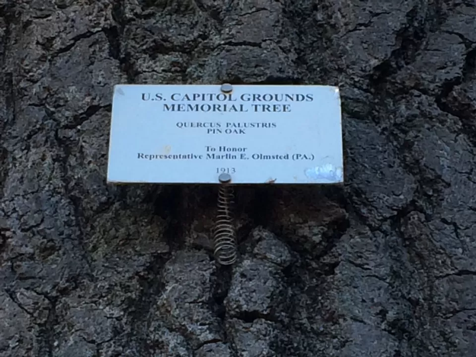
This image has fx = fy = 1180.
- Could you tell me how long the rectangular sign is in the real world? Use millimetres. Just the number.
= 171
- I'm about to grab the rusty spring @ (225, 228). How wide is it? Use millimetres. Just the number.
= 16
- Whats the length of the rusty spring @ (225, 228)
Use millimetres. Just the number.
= 61
